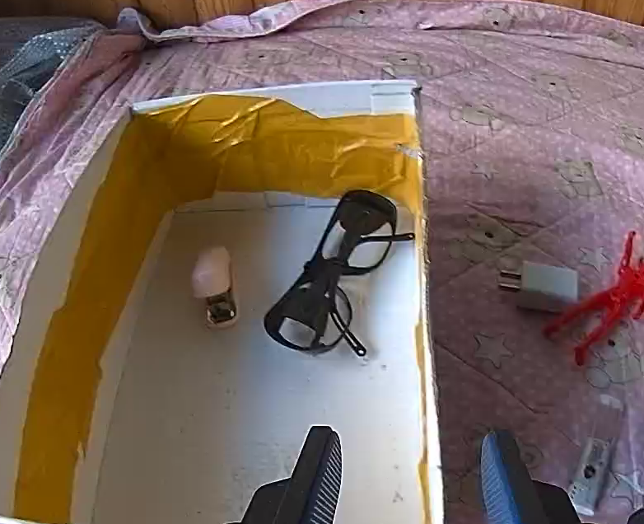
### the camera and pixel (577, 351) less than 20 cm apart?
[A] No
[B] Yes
[A] No

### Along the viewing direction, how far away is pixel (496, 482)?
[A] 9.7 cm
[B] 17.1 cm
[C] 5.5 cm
[A] 9.7 cm

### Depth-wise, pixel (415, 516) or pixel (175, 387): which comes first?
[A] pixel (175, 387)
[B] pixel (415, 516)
[B] pixel (415, 516)

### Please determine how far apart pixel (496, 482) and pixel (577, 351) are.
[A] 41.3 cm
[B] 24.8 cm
[B] 24.8 cm

